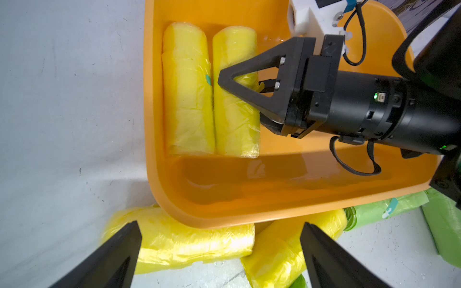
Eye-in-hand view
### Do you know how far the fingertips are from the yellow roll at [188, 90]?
Approx. 0.13 metres

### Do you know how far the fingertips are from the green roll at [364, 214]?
Approx. 0.19 metres

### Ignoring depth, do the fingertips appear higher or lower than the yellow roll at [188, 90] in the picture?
Lower

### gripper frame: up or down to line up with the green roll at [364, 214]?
Down

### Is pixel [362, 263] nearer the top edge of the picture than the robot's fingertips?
No

